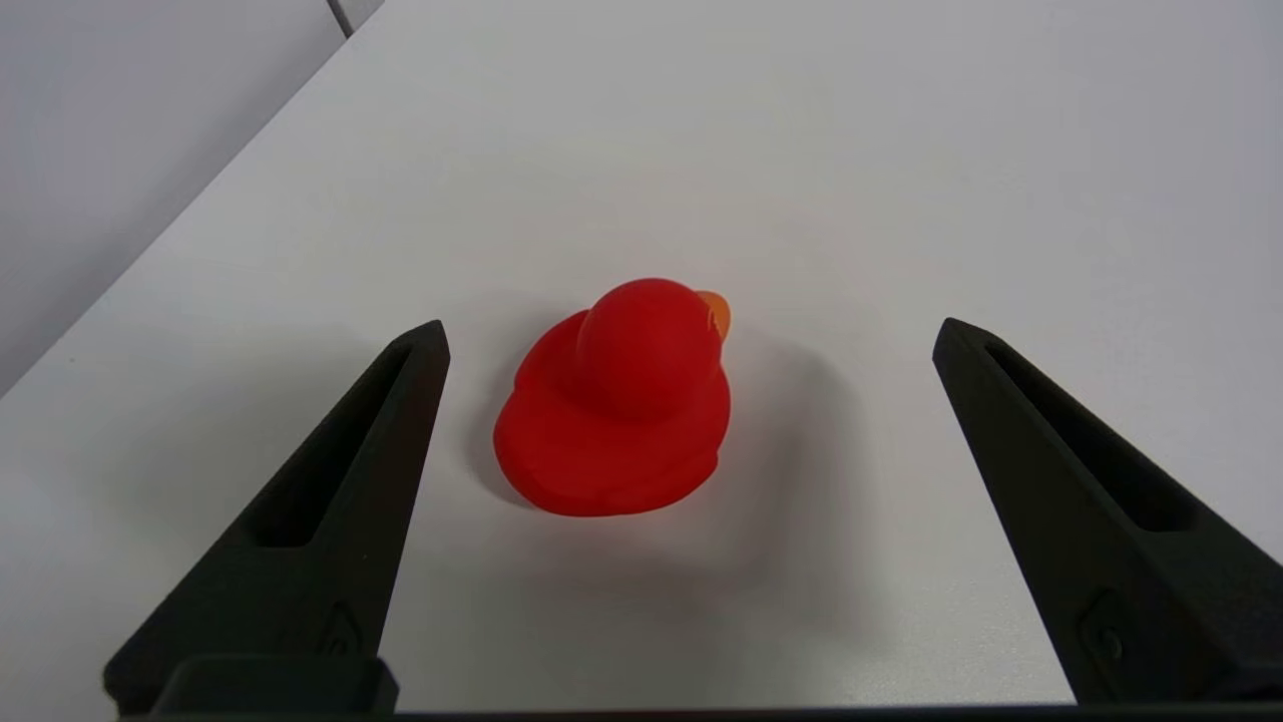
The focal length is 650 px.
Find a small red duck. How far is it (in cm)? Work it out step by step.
Position in the image: (612, 422)
Opposite edges: (611, 290), (611, 514)
Size in the image = 514 - 290 = 224 px
True size ≈ 4.4 cm
Depth = focal length × true size / size in the image = 650 × 4.4 / 224 = 12.8 cm
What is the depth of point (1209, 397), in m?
0.148
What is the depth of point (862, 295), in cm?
16.1
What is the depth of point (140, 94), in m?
0.165
